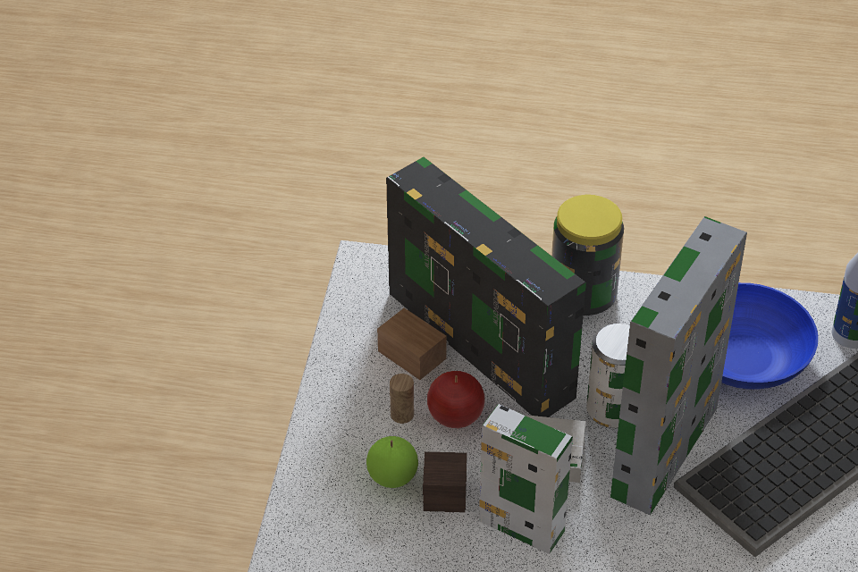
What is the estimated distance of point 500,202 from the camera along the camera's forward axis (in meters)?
3.477

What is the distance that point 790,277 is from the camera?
131.07 inches

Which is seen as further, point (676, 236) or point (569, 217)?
point (676, 236)

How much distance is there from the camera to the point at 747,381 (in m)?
2.137

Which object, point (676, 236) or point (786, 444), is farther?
point (676, 236)

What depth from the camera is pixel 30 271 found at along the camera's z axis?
334.6 centimetres

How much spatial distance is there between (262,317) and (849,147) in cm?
124.7

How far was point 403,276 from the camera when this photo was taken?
225.2 cm

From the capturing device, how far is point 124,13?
390.9cm

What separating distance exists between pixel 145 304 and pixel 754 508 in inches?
61.04

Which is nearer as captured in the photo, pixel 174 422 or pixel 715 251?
pixel 715 251

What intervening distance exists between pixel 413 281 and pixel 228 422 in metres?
0.939

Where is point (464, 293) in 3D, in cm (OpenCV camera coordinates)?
(4.3, 0.9, 214.8)

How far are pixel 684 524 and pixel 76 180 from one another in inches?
72.60

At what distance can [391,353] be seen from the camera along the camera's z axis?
2216mm

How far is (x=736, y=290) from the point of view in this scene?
6.612 ft

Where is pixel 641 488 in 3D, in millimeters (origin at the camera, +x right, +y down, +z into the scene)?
(242, 231, 2031)

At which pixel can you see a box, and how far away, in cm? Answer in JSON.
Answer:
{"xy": [524, 478], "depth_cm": 194.8}
